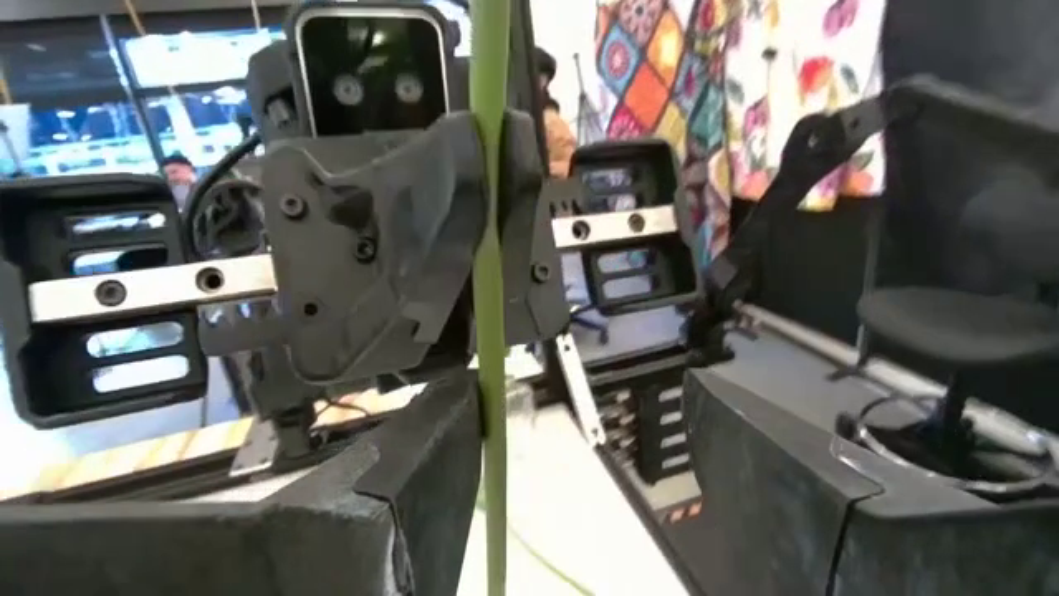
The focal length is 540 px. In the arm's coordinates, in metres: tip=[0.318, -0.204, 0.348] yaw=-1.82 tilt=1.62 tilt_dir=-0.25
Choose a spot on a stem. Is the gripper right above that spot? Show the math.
Stem: pixel (490, 298)
Going straight down, the gripper lands: below the picture
Gap right in the picture ≈ -0.016 m
Gap up in the picture ≈ 0.000 m
Picture right, in the arm's axes = (cos(yaw), sin(yaw)) = (cos(-1.82), sin(-1.82)) = (-0.247, -0.969)
Picture up, in the arm's axes = (-sin(yaw), cos(yaw)) = (0.969, -0.247)
Move = gap right * picture right + gap up * picture up = -0.016 * (-0.247, -0.969) + 0.000 * (0.969, -0.247) = (0.004, 0.016) m
New position = tip + move = (0.318, -0.204) + (0.004, 0.016) = (0.322, -0.188) m
Length of the move = sqrt(0.004^2 + 0.016^2) = 0.016 m
Lined up (within 0.02 m)? 0.016 < 0.02, so yes
